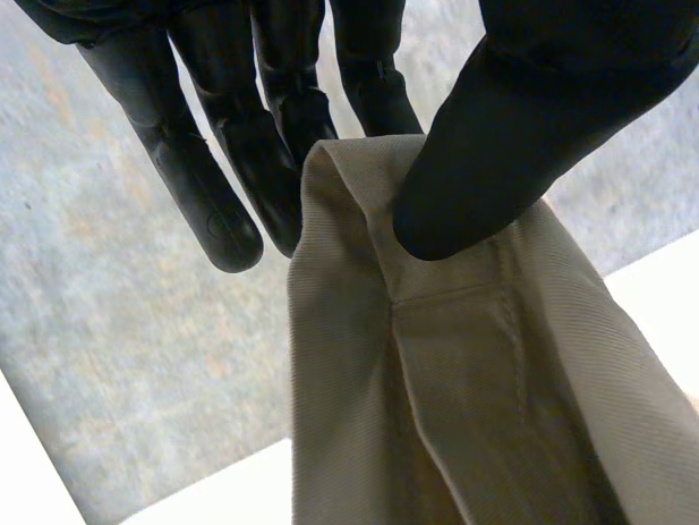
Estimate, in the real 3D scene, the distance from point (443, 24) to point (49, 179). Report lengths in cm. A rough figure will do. 63 centimeters.
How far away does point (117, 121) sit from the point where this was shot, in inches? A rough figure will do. 25 inches.
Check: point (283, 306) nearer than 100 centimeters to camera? Yes.
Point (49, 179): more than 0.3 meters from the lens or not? Yes.
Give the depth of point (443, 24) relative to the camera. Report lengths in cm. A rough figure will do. 71 centimeters.
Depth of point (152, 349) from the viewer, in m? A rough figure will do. 0.65 meters.
